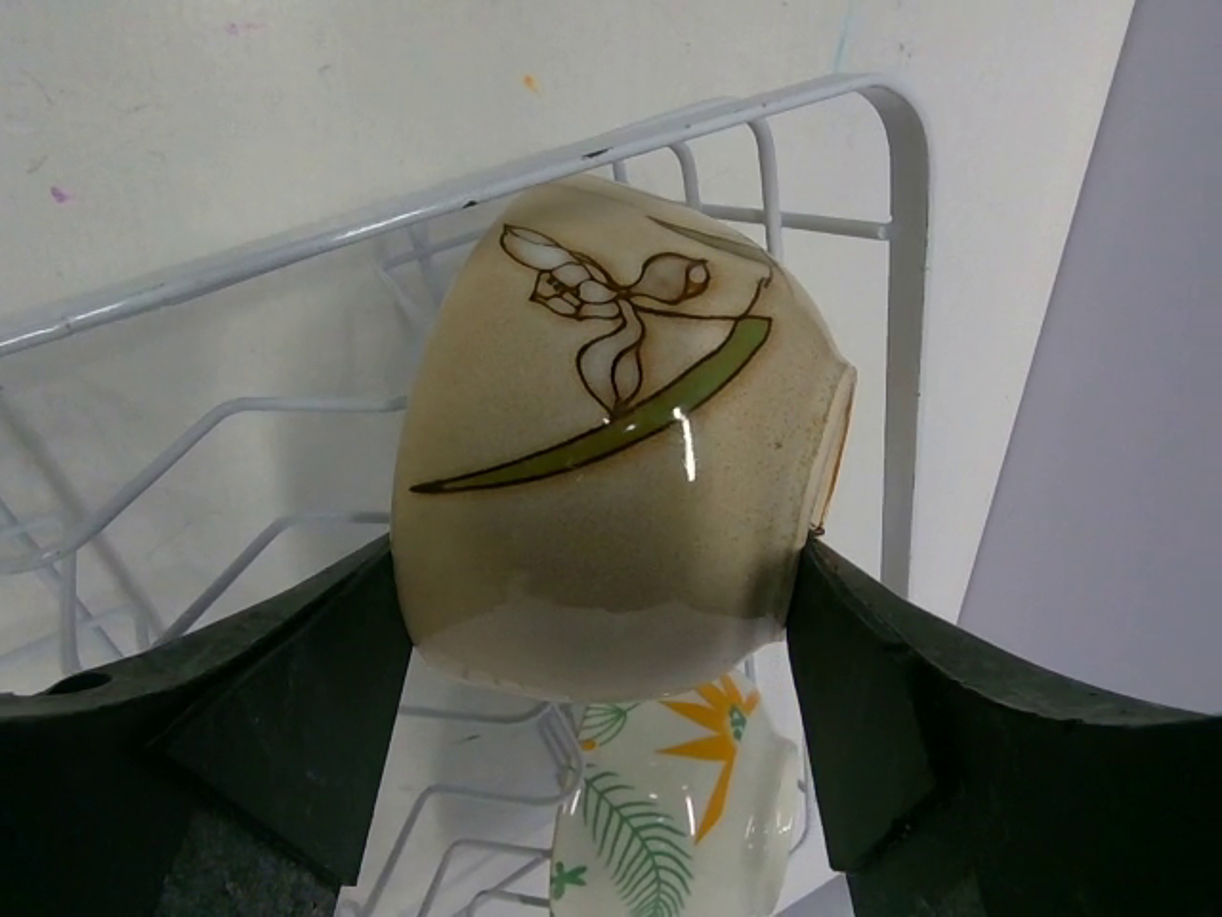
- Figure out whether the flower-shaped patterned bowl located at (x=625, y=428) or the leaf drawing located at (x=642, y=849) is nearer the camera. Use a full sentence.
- Between the leaf drawing located at (x=642, y=849) and the flower-shaped patterned bowl located at (x=625, y=428), the one that comes first in depth is the flower-shaped patterned bowl.
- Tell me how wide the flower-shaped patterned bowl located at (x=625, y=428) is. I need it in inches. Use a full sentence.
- The breadth of the flower-shaped patterned bowl located at (x=625, y=428) is about 2.9 inches.
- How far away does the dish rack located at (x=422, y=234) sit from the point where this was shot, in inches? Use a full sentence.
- The dish rack located at (x=422, y=234) lies at roughly 8.3 inches from the camera.
